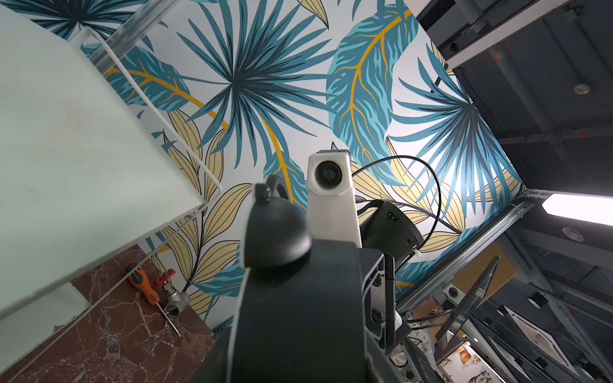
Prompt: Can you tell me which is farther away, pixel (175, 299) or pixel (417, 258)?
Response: Pixel (417, 258).

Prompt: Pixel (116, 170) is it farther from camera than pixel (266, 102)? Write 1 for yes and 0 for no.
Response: 0

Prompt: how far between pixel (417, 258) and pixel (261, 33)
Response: I get 0.742 metres.

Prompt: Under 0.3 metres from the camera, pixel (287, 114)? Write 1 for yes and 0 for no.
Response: 0

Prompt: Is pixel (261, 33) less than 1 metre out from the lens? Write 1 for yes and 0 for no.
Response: 1

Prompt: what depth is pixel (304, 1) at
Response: The camera is 0.679 metres from pixel (304, 1).

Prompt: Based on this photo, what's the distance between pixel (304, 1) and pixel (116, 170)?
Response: I get 0.693 metres.

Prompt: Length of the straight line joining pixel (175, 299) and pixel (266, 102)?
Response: The distance is about 0.519 metres.

